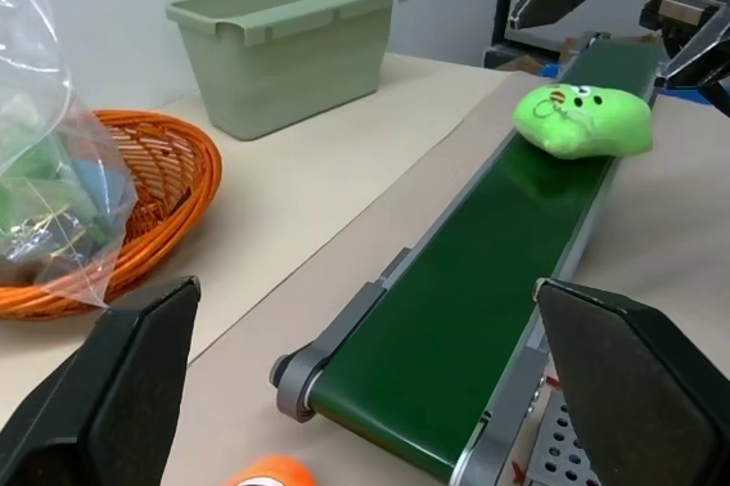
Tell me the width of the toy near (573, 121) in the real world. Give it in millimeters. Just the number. 46
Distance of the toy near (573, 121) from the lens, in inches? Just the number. 12.6
